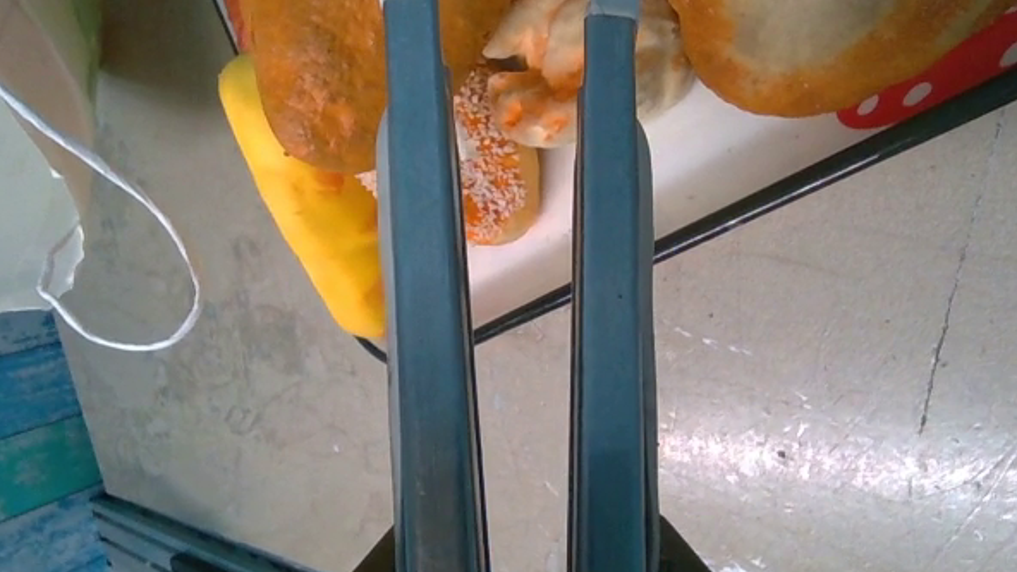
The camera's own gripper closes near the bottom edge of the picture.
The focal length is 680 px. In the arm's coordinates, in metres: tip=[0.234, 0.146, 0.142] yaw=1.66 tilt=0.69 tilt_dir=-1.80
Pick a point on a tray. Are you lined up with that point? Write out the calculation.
Tray: at (730, 167)
Where the gripper would land if lowered straight down: (820, 323)
Offset right in the image ≈ -0.028 m
Offset up in the image ≈ 0.045 m
Image right, in the arm's axes = (cos(yaw), sin(yaw)) = (cos(1.66), sin(1.66)) = (-0.089, 0.996)
Image up, in the arm's axes = (-sin(yaw), cos(yaw)) = (-0.996, -0.089)
Move = offset right * image right + offset up * image up = -0.028 * (-0.089, 0.996) + 0.045 * (-0.996, -0.089) = (-0.042, -0.032) m
Goal = tip + move = (0.234, 0.146) + (-0.042, -0.032) = (0.192, 0.114) m
Length of the move = sqrt((-0.042)^2 + (-0.032)^2) = 0.053 m
Lined up (within 0.02 m)? 0.053 >= 0.02, so no
